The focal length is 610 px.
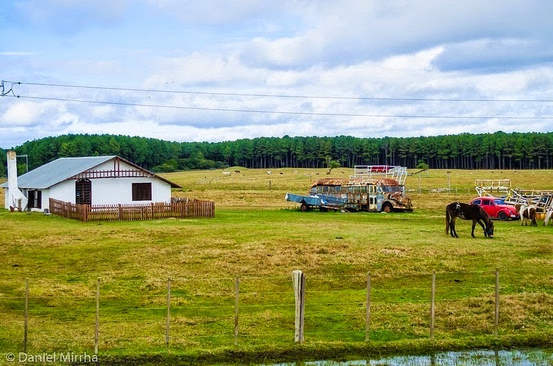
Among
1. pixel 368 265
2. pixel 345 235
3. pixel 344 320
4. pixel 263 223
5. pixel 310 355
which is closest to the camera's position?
pixel 310 355

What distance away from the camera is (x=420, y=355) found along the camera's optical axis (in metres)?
13.1

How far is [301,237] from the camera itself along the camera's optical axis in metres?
30.3

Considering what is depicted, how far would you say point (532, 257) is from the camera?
24.4m

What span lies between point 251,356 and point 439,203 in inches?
1889

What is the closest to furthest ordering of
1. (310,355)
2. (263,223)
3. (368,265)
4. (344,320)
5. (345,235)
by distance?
(310,355) → (344,320) → (368,265) → (345,235) → (263,223)

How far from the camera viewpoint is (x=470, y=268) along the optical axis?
22.4 m

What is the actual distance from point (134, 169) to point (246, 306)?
111 feet

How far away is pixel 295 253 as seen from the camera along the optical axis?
2511 centimetres

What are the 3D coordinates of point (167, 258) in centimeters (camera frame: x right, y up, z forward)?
(-445, -308, 2473)

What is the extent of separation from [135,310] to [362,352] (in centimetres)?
691

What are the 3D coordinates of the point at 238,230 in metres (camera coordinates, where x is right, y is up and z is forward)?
(-2.16, -2.64, 34.06)

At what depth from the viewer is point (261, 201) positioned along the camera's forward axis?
65.1 meters

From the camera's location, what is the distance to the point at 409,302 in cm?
1755

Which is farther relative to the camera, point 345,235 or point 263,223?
point 263,223

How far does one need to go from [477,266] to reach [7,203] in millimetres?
45782

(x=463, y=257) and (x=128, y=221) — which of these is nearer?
(x=463, y=257)

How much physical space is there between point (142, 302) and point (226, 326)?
3.75m

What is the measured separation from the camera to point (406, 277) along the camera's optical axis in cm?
2133

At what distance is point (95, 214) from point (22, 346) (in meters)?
29.0

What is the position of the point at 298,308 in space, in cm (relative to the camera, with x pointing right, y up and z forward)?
(48, -277, 1334)

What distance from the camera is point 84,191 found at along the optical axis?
4778 centimetres

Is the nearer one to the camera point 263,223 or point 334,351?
point 334,351
